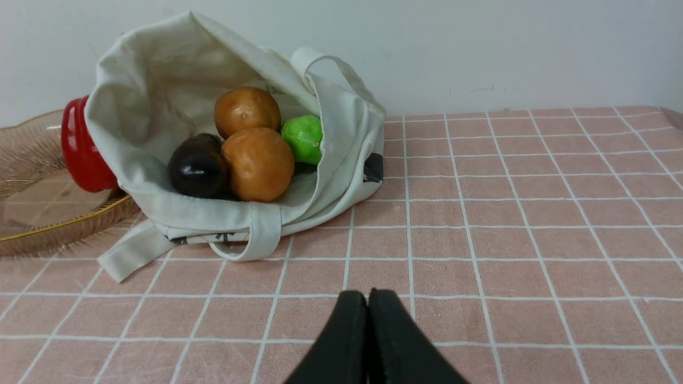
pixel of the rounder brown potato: x=247, y=111
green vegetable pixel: x=304, y=139
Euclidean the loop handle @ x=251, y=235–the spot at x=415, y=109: 290 mm
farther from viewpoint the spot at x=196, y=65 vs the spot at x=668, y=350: the spot at x=196, y=65
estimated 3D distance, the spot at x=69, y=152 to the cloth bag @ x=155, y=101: 81 mm
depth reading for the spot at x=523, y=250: 356 mm
